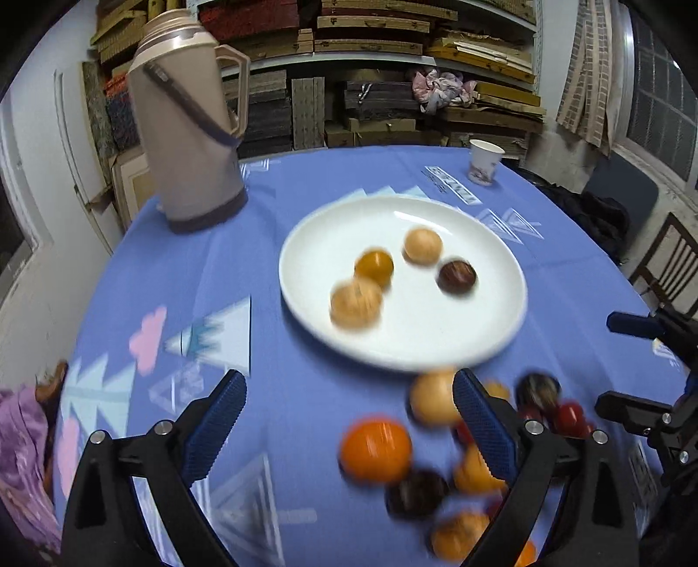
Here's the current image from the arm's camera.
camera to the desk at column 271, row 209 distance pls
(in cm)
40.2 centimetres
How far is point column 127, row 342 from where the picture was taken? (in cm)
23.1 centimetres
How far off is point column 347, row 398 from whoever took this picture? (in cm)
20.2 centimetres
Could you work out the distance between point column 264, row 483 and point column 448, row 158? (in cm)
70.2 centimetres
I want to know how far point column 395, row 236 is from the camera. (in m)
0.329 metres
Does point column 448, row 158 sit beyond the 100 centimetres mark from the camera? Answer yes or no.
no
